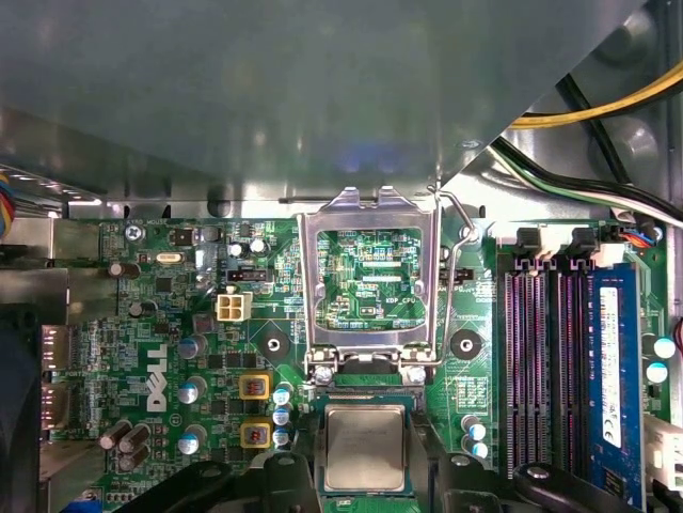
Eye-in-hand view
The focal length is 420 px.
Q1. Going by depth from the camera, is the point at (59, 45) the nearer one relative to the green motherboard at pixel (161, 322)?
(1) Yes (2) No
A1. 1

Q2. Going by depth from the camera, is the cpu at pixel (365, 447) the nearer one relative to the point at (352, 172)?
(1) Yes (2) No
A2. 2

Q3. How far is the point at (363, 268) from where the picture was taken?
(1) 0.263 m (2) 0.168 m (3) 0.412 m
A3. 2

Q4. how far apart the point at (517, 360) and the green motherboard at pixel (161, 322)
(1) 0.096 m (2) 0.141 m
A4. 2

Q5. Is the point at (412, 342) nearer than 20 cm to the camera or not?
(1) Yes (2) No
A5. 1

